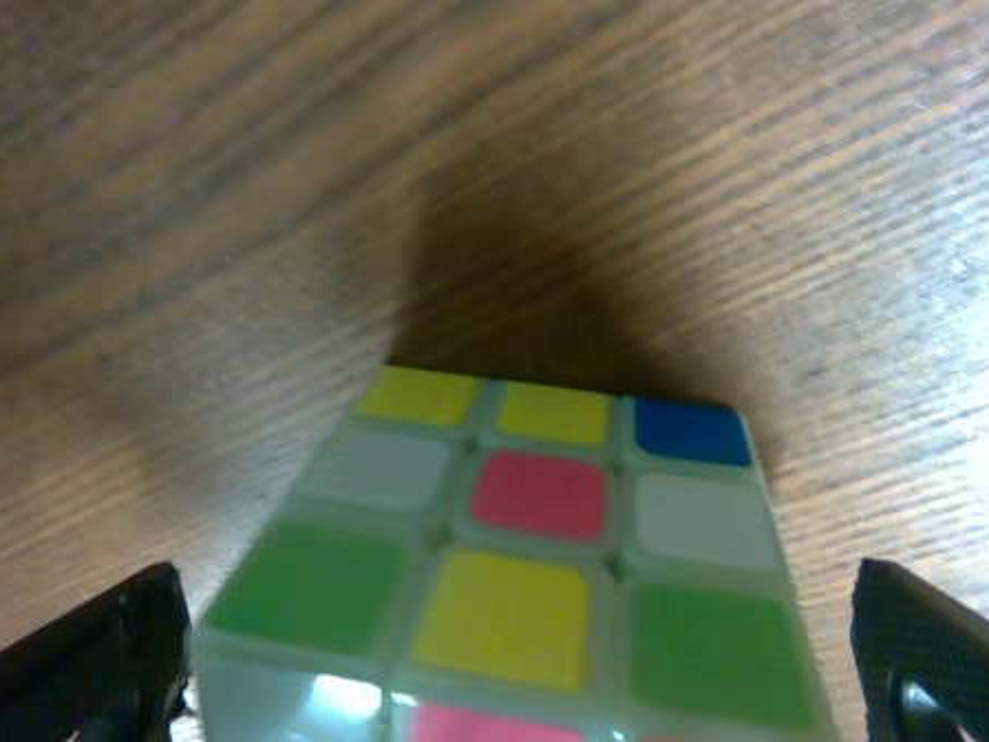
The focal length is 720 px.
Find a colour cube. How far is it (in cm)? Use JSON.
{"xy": [511, 584], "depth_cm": 7.1}
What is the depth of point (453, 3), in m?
0.090
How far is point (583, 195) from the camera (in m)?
0.097
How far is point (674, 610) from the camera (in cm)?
6.9
